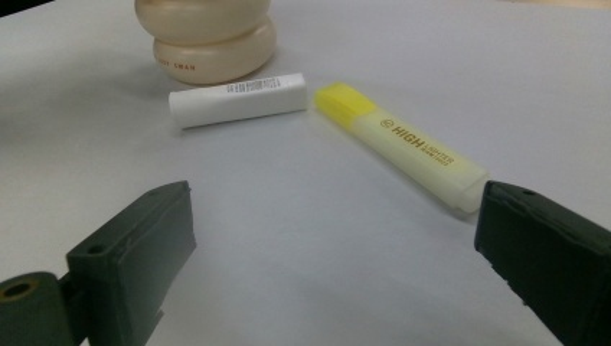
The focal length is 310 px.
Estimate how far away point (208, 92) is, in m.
0.199
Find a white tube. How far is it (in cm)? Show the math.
Pixel: (238, 100)
Opposite edges: (170, 111), (306, 90)
Apparent size = √((306 − 170)² + (111 − 90)²) = 138 px
Actual size ≈ 8.7 cm
Depth = focal length × actual size / apparent size = 310 × 8.7 / 138 = 19.5 cm
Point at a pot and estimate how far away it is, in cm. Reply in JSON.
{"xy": [209, 39], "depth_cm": 22.0}
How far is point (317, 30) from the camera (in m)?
0.308
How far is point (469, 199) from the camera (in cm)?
13.9
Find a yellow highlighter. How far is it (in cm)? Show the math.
Pixel: (399, 144)
Opposite edges: (389, 162), (411, 127)
Apparent size = √((411 − 389)² + (162 − 127)²) = 41 px
Actual size ≈ 2.3 cm
Depth = focal length × actual size / apparent size = 310 × 2.3 / 41 = 17.4 cm
